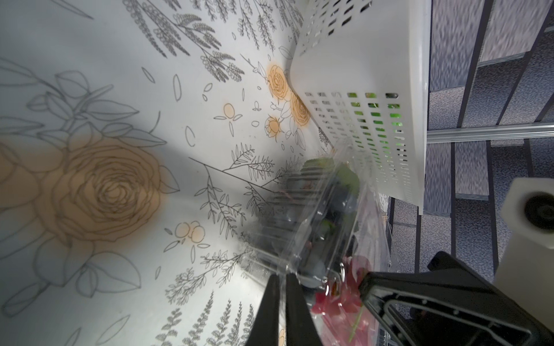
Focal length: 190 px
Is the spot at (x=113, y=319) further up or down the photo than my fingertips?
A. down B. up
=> A
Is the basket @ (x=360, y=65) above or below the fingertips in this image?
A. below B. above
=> B
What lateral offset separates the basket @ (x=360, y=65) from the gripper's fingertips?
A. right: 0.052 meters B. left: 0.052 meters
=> A
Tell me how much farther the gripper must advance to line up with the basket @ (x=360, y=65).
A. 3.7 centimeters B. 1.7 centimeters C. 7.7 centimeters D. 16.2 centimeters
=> C
